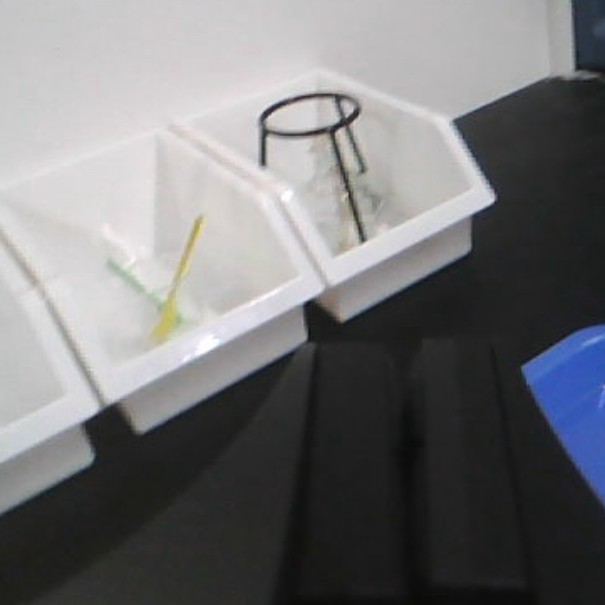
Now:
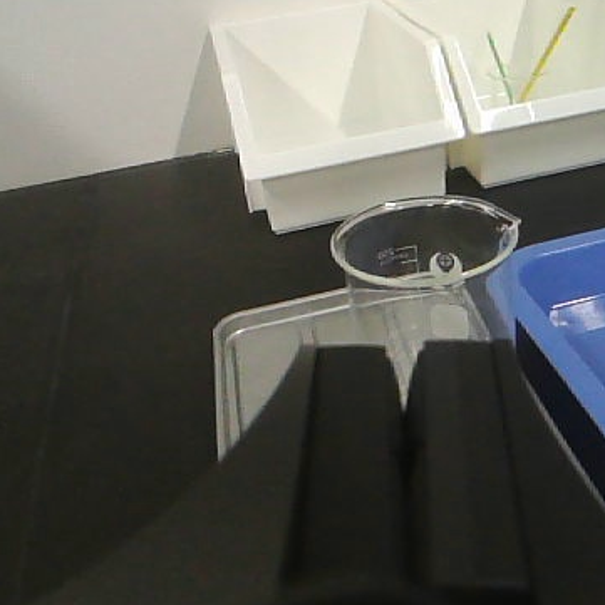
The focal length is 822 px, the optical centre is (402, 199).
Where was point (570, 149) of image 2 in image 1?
[231, 366]
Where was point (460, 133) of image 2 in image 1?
[92, 407]
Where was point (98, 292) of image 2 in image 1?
out of view
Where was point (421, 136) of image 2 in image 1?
[43, 426]
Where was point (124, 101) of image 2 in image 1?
out of view
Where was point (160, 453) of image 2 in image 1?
out of view
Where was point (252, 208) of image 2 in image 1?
out of view
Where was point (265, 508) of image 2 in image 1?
on the gripper
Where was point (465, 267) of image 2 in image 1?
out of view
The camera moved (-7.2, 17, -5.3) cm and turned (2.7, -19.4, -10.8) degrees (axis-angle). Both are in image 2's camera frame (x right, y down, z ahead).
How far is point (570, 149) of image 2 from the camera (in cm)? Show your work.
In image 1: (231, 366)
Lens distortion: small
Corrected for the turn = (231, 366) rotated by (-2.7, 19.4, 10.8) degrees = (479, 395)
Disparity in y = 395 - 149 = 246 px
Pixels from centre = 395 - 199 = 196 px
Depth = (focal length * move down - pixels from centre * move ahead) / disparity = (822 * 17 - 196 * (-5.3)) / 246 = (13974 - (-1038.8)) / 246 = 15012.8 / 246 = 61.0 cm
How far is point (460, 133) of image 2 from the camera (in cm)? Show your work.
In image 1: (92, 407)
Lens distortion: small
Corrected for the turn = (92, 407) rotated by (-2.7, 19.4, 10.8) degrees = (346, 399)
Disparity in y = 399 - 133 = 266 px
Pixels from centre = 399 - 199 = 200 px
Depth = (focal length * move down - pixels from centre * move ahead) / disparity = (822 * 17 - 200 * (-5.3)) / 266 = (13974 - (-1060)) / 266 = 15034 / 266 = 56.5 cm
